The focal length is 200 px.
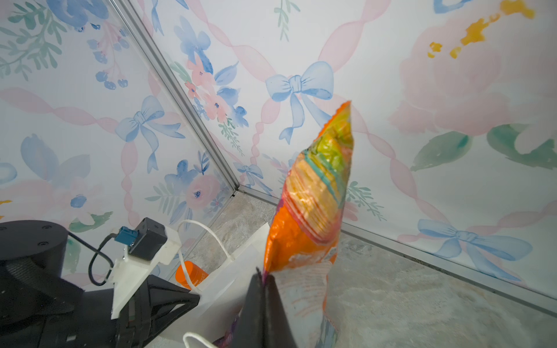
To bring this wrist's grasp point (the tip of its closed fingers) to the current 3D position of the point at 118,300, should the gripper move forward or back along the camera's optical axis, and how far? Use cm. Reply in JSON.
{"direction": "forward", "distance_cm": 11.8}

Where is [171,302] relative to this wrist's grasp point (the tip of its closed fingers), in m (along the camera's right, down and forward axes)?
(-0.119, 0.106, 0.160)

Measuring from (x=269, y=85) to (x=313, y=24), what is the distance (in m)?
0.137

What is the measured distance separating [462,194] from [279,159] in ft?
1.223

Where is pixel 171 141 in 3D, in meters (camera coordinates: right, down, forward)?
(-0.296, -0.100, 0.629)

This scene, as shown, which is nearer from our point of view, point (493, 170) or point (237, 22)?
point (493, 170)

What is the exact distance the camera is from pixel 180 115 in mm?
635

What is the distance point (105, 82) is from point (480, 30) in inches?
26.64

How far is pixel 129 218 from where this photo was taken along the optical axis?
1.879 feet

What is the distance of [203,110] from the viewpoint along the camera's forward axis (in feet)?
2.014

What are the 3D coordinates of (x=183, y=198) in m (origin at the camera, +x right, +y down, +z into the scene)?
(-0.286, 0.079, 0.695)

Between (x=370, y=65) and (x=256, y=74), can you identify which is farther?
(x=256, y=74)

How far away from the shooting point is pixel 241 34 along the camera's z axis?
0.362m

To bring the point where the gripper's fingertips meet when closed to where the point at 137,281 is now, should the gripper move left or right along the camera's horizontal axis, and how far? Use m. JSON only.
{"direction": "left", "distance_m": 0.135}

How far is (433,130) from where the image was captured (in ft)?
0.928

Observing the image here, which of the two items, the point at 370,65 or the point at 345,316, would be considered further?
the point at 345,316

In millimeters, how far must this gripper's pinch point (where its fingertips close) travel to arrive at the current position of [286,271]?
13

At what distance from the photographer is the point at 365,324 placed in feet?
1.276

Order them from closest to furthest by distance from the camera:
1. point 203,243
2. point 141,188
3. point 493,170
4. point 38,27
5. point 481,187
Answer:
1. point 493,170
2. point 481,187
3. point 38,27
4. point 141,188
5. point 203,243

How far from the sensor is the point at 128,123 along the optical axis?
531 mm

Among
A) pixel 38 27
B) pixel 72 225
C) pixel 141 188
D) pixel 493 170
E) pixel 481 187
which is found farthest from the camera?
pixel 141 188

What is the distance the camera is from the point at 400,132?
0.311m

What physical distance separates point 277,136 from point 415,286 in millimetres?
423

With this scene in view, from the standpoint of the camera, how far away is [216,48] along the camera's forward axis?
0.417 meters

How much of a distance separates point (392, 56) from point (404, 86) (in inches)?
1.65

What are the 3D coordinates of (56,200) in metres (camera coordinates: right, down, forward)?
(-0.473, 0.056, 0.446)

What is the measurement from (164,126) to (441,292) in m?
0.778
